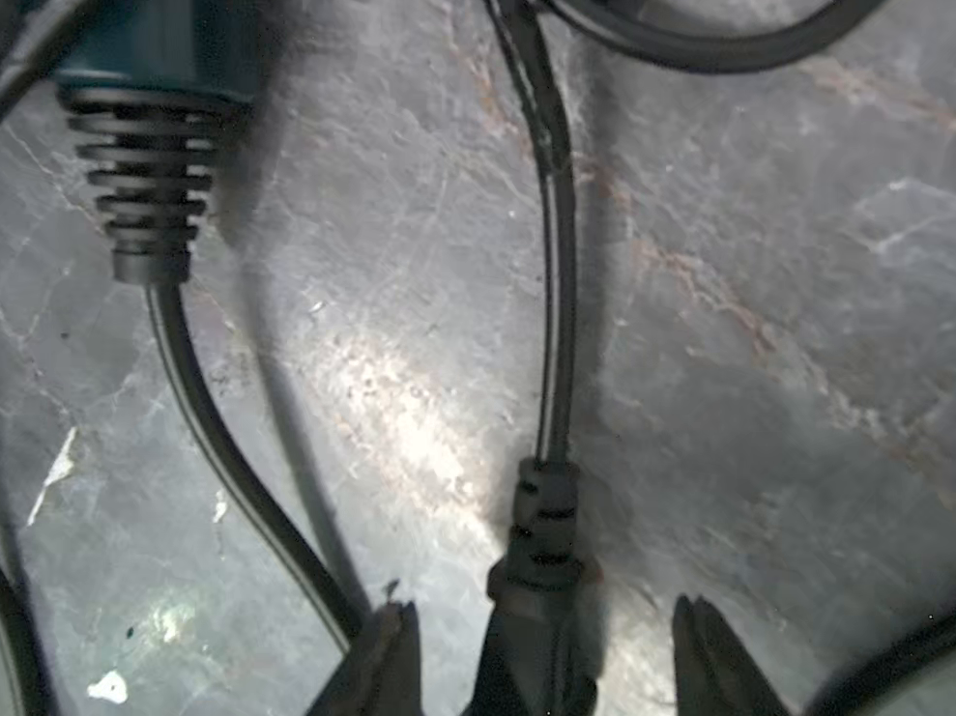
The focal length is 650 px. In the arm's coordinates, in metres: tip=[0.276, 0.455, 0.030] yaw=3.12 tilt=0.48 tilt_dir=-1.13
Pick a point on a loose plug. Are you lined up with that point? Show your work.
Loose plug: at (526, 701)
Where the gripper would land: (550, 634)
Gap right in the image ~ -0.003 m
Gap up in the image ~ -0.008 m
Image right, in the arm's axes = (cos(yaw), sin(yaw)) = (cos(3.12), sin(3.12)) = (-1.000, 0.022)
Image up, in the arm's axes = (-sin(yaw), cos(yaw)) = (-0.022, -1.000)
Move = gap right * image right + gap up * image up = -0.003 * (-1.000, 0.022) + (-0.008) * (-0.022, -1.000) = (0.003, 0.008) m
Target = tip + move = (0.276, 0.455) + (0.003, 0.008) = (0.279, 0.463) m
Distance to move = sqrt(0.003**2 + 0.008**2) = 0.009 m
Lined up (within 0.02 m)? 0.009 < 0.02, so yes
